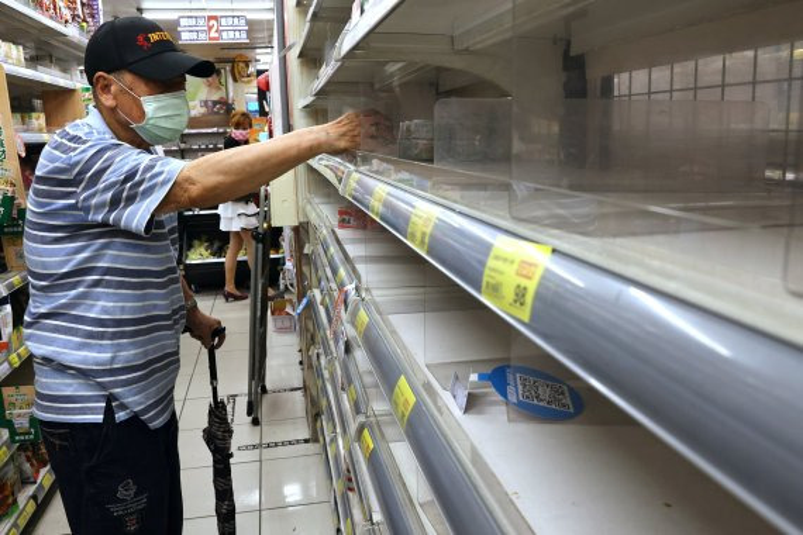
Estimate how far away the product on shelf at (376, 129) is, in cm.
187.1
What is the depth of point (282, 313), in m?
5.156
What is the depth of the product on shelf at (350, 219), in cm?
247.7
